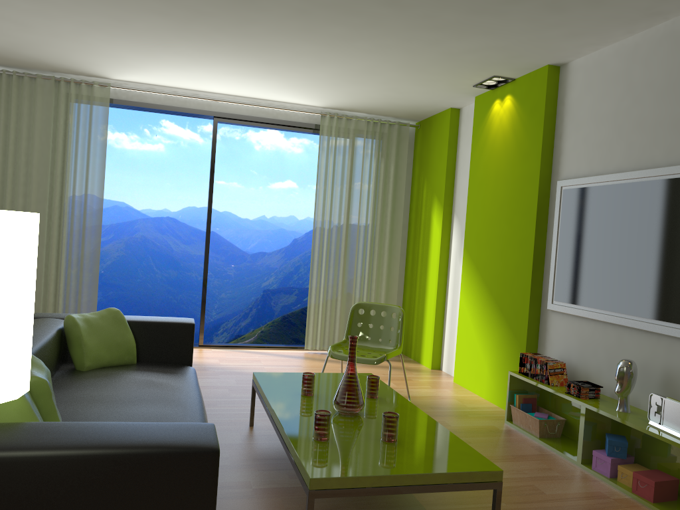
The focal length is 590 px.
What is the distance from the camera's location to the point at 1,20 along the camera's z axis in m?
4.23

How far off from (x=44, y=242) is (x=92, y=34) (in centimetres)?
220

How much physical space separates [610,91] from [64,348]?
3.79 meters

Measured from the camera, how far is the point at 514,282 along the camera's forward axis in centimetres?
459

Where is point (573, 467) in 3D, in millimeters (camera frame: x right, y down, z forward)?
(1373, 1248, 3464)

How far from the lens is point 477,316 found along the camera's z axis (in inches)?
201

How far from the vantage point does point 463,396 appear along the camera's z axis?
16.2 ft

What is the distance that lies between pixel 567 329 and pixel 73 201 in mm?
4578

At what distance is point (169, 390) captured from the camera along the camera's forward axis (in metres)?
3.13

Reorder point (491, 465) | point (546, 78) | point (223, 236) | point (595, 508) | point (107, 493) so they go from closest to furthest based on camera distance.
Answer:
point (107, 493) < point (491, 465) < point (595, 508) < point (546, 78) < point (223, 236)

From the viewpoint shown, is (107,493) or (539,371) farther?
(539,371)

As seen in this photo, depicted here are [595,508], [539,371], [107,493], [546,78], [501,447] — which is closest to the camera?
[107,493]

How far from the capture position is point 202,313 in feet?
20.4

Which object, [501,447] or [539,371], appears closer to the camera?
[501,447]

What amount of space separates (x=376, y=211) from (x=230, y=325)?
266 inches

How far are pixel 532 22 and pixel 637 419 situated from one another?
7.80ft

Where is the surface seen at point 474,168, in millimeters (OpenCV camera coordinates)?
(1216, -784, 5327)

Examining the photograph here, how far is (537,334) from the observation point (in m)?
4.41

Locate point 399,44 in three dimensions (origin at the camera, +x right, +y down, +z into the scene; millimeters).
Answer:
(418, -1478, 4142)

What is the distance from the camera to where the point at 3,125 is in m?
5.50

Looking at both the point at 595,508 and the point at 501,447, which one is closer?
the point at 595,508

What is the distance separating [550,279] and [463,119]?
2.20 m

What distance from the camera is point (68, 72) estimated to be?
5.55m
